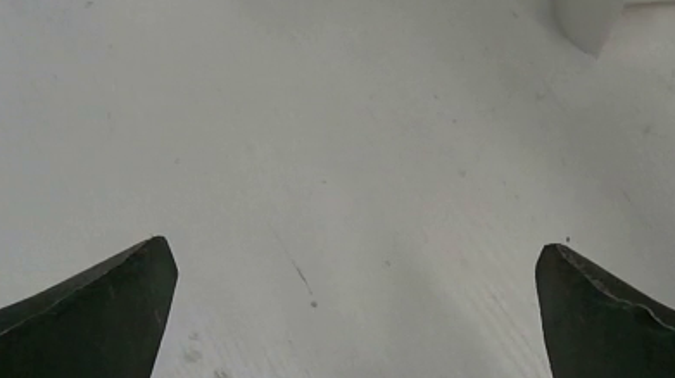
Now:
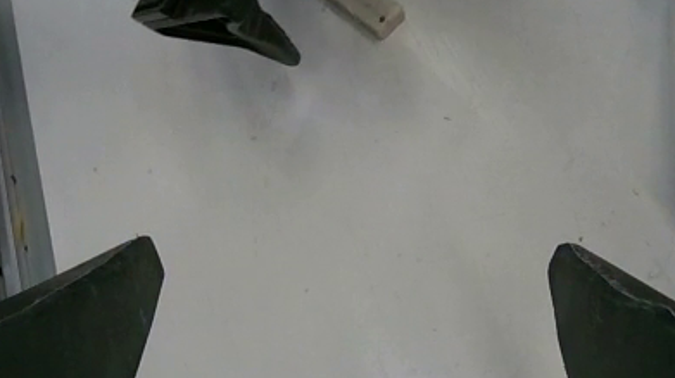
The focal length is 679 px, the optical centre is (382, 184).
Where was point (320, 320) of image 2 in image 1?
[196, 190]
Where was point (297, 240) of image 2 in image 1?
[158, 109]
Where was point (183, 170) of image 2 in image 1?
[8, 48]
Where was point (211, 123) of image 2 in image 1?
out of view
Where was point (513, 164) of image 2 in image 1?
out of view
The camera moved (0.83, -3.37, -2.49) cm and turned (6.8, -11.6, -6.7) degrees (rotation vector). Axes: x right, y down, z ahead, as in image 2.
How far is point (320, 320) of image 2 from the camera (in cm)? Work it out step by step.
In image 1: (196, 190)
Lens distortion: small
Corrected for the turn = (196, 190) rotated by (-6.8, 11.6, 6.7) degrees = (333, 256)
Shift in y = 256 - 320 = -64 px
Pixels from centre = 256 - 184 = 72 px
Depth = (focal length × move down - pixels from centre × move ahead) / shift = (679 × (-3.37) - 72 × (-2.49)) / (-64) = (-2288.23 - (-179.28)) / (-64) = -2108.95 / (-64) = 33.0 cm
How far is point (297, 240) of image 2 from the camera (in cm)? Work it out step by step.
In image 1: (158, 109)
Lens distortion: small
Corrected for the turn = (158, 109) rotated by (-6.8, 11.6, 6.7) degrees = (309, 175)
Shift in y = 175 - 240 = -65 px
Pixels from centre = 175 - 184 = -9 px
Depth = (focal length × move down - pixels from centre × move ahead) / shift = (679 × (-3.37) - (-9) × (-2.49)) / (-65) = (-2288.23 - 22.41) / (-65) = -2310.64 / (-65) = 35.5 cm
